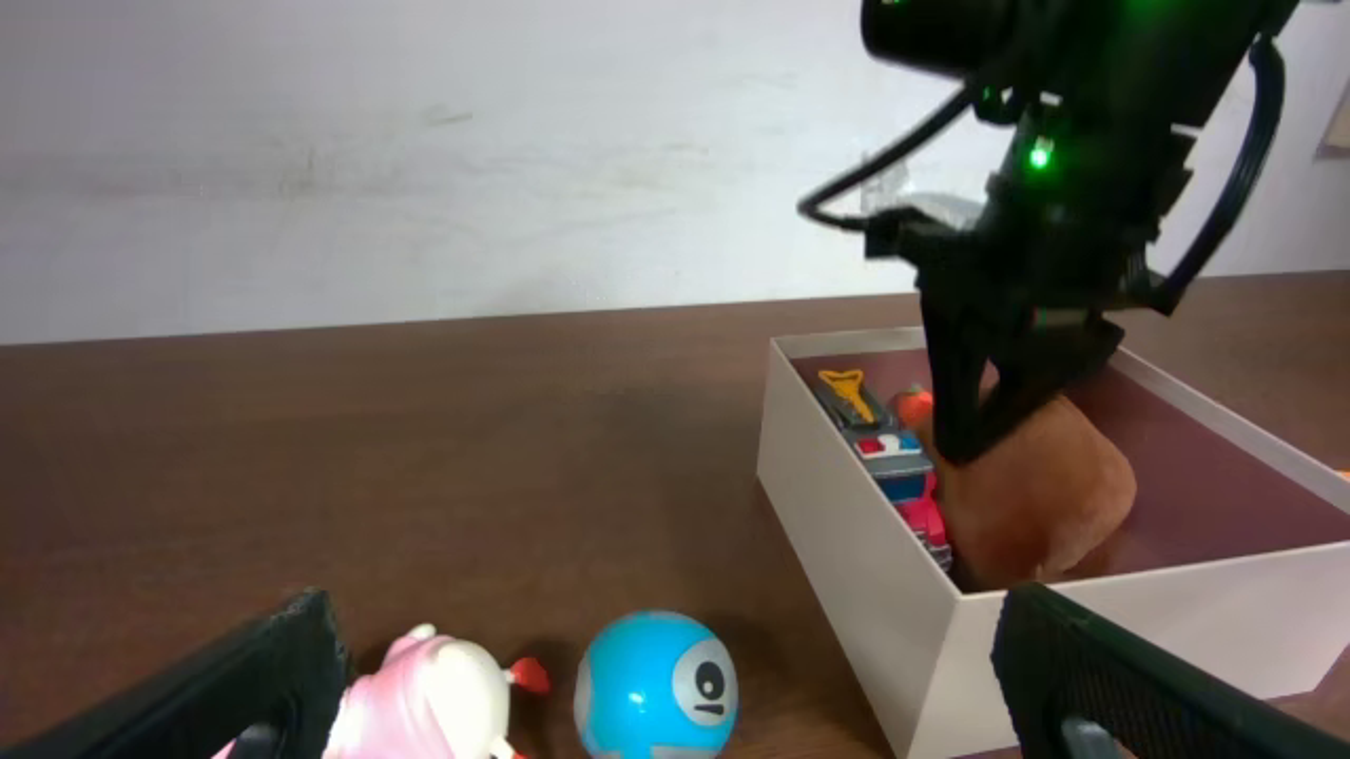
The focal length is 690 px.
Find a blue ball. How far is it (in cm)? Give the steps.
Pixel: (654, 703)
Edges: (576, 685), (737, 685)
Size in the image = 737 - 576 = 161 px
Actual size ~ 5.5 cm
Depth = focal length * actual size / size in the image = 690 * 5.5 / 161 = 23.6 cm
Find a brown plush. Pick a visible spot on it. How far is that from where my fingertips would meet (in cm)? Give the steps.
Where the fingertips would meet: pixel (670, 623), depth ~ 9.5 cm
Brown plush: pixel (1038, 498), depth ~ 32.6 cm
Forward = object depth - fingertip depth = 32.6 - 9.5 = 23.1 cm
Right of the fingertips ~ 17.4 cm
Down from the fingertips ~ 2.3 cm
Total distance = sqrt(forward**2 + right**2 + down**2) = sqrt(23.1**2 + 17.4**2 + 2.3**2) = 29.0 cm
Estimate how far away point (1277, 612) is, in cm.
25.6
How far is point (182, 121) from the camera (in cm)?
49.6
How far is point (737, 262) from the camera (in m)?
0.640
